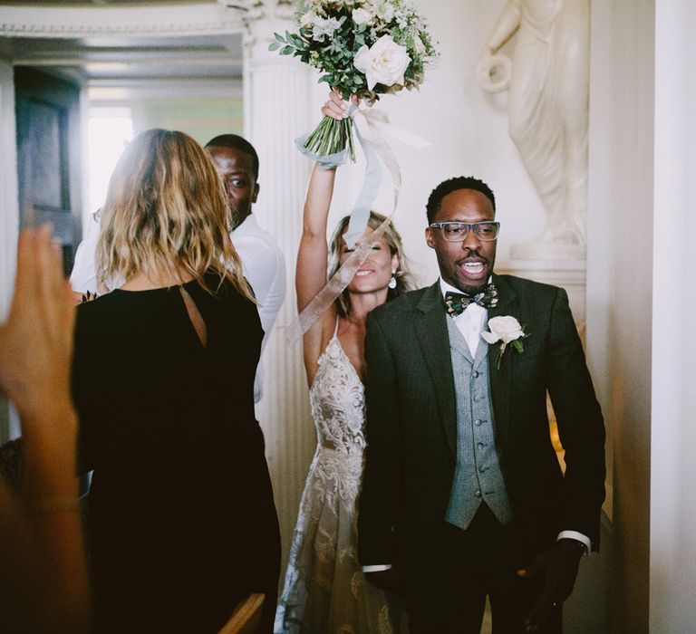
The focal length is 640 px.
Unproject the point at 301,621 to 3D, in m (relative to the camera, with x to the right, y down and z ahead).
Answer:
(-0.14, 0.93, 1.96)

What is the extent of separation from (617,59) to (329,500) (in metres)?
1.70

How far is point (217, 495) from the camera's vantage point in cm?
118

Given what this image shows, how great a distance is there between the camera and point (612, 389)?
85.2 inches

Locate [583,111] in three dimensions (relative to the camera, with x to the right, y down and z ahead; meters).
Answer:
(0.95, -0.83, 2.60)

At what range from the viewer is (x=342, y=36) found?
1557 millimetres

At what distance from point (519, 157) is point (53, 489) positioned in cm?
269

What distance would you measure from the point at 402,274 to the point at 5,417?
156 cm

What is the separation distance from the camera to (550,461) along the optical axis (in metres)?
1.61

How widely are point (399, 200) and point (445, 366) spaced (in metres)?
1.61

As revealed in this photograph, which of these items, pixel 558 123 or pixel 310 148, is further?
pixel 558 123

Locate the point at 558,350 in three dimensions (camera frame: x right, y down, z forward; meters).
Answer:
(0.52, 0.08, 1.59)

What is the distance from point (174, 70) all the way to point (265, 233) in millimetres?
1861

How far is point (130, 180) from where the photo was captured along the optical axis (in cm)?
115

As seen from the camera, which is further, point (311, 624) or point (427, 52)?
point (311, 624)

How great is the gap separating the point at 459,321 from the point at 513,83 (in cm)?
146

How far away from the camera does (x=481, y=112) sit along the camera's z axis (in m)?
3.04

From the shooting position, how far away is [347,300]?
200 cm

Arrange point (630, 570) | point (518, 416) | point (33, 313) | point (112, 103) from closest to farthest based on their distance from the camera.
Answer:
1. point (33, 313)
2. point (518, 416)
3. point (630, 570)
4. point (112, 103)

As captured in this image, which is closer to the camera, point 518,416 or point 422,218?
point 518,416

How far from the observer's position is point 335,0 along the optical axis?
59.7 inches

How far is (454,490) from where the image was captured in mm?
1583

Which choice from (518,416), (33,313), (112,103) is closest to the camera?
(33,313)
